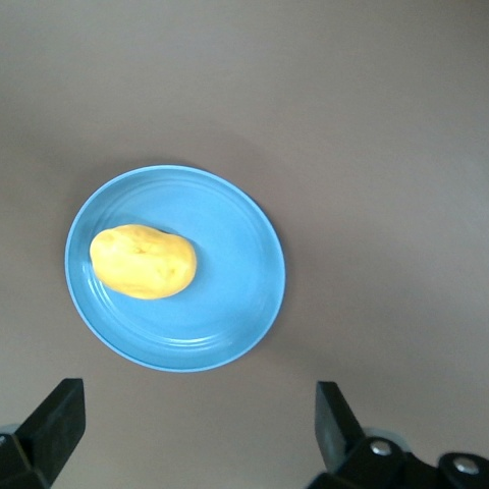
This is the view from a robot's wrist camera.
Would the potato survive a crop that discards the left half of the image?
No.
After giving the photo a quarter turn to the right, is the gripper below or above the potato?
Below.
